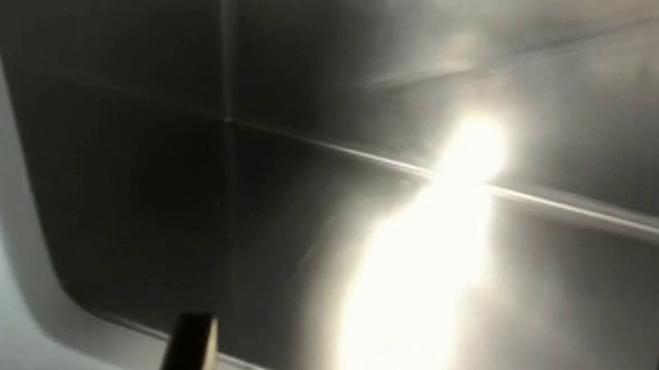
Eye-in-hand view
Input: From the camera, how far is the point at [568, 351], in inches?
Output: Maybe 12.5 in.
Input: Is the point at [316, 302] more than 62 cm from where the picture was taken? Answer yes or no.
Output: no
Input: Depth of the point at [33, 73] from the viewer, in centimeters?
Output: The camera is 42.6 cm from the point at [33, 73].
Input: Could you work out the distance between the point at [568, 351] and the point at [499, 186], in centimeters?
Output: ~9.5 cm
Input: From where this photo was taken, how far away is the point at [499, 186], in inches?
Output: Approximately 15.3 in.
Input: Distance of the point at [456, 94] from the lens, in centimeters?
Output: About 37.5 cm from the camera.
